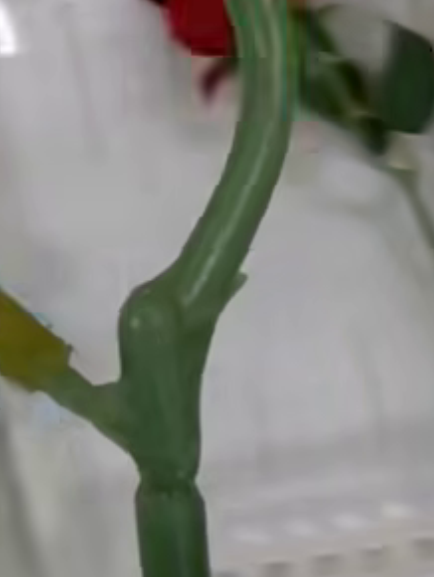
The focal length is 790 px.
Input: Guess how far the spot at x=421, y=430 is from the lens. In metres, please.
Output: The camera is 0.37 metres from the spot at x=421, y=430.
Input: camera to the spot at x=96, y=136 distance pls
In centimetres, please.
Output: 38 centimetres or so.
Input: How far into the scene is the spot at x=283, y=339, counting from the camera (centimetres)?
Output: I'd estimate 38 centimetres.
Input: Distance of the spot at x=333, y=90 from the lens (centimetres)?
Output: Depth: 33 centimetres.
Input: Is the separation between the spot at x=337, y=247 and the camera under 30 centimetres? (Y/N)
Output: N.
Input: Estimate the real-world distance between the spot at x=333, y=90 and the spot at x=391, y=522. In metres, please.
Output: 0.21 metres or so.
